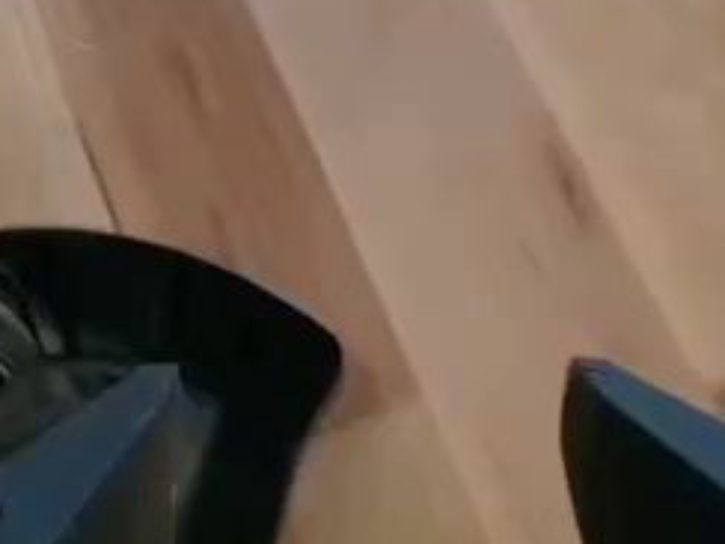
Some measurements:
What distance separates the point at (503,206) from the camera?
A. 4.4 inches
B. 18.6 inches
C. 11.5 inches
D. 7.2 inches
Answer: D.
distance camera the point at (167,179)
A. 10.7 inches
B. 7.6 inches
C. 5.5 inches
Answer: B.
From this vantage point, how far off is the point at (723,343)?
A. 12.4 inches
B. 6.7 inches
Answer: B.
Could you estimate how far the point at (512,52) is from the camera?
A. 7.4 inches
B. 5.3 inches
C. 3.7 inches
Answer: A.
